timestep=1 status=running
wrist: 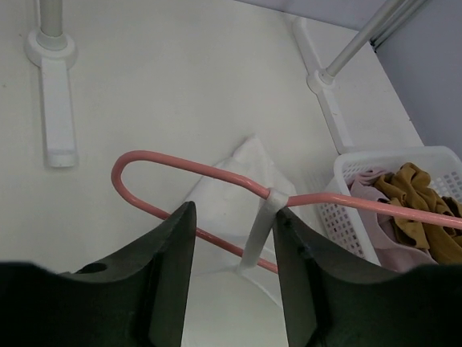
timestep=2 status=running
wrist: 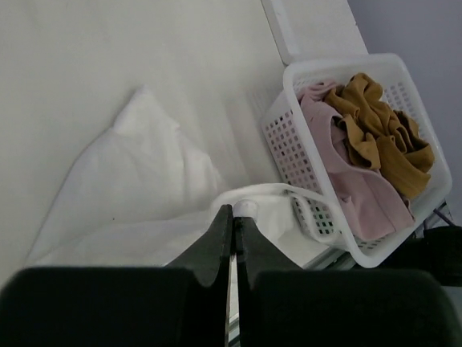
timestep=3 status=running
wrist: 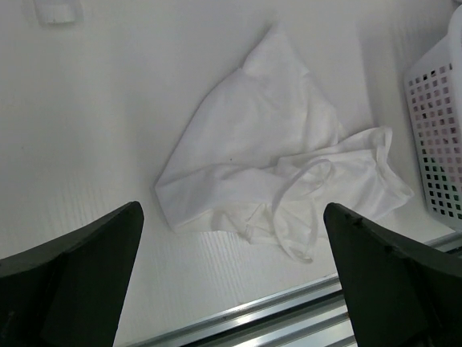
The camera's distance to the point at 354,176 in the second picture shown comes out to 0.364 m.
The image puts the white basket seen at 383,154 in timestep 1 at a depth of 0.500 m.
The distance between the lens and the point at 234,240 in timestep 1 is 0.434 m.
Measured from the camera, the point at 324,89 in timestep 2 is 0.441 m away.
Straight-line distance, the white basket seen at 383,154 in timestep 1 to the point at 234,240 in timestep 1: 0.282 m.
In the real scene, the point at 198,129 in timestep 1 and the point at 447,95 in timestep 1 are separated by 0.691 m, point to point.
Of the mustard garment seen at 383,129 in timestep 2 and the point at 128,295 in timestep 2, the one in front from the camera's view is the point at 128,295 in timestep 2.
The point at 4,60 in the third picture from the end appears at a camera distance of 0.413 m.
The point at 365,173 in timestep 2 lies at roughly 0.357 m from the camera.
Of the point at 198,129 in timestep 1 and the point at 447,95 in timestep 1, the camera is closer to the point at 198,129 in timestep 1.
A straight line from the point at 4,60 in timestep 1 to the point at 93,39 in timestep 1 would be 0.126 m long.
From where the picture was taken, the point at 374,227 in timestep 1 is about 0.406 m away.
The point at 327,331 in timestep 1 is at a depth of 0.064 m.
